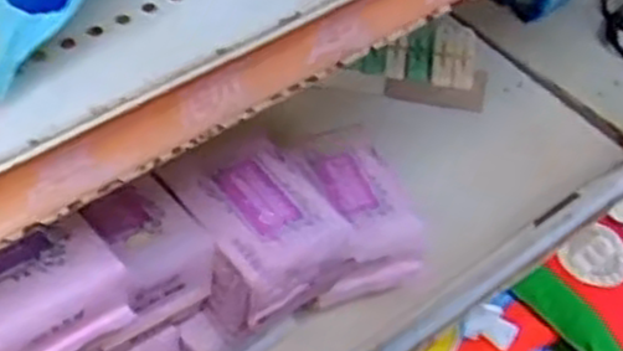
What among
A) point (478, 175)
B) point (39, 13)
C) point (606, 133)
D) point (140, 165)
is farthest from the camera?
point (606, 133)

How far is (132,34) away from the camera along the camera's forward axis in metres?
0.37

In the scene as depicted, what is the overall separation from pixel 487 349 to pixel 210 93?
0.62m

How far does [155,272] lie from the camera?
50.4 cm

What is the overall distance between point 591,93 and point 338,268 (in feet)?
1.21

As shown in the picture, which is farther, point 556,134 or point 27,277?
point 556,134

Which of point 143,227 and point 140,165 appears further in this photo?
point 143,227

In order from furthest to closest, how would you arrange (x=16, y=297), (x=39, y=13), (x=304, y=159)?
(x=304, y=159) → (x=16, y=297) → (x=39, y=13)

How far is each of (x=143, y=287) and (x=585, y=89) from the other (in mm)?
479

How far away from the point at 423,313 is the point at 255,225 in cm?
17.6

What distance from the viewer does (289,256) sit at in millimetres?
525

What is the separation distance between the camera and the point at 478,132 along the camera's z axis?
2.526 feet

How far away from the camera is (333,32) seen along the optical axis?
1.317ft

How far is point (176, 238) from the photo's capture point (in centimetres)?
51.4

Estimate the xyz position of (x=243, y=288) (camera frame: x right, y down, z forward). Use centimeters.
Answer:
(-3.7, 6.2, 51.7)

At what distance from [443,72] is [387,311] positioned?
0.814 ft

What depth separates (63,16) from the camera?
0.32 m

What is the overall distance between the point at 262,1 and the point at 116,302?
15.5 cm

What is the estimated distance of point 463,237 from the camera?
673 mm

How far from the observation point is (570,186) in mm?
739

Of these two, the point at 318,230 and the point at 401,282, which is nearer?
the point at 318,230

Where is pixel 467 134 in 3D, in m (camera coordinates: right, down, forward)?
(0.124, -0.033, 0.764)

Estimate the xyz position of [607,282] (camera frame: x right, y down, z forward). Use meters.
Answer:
(0.300, 0.108, 0.975)
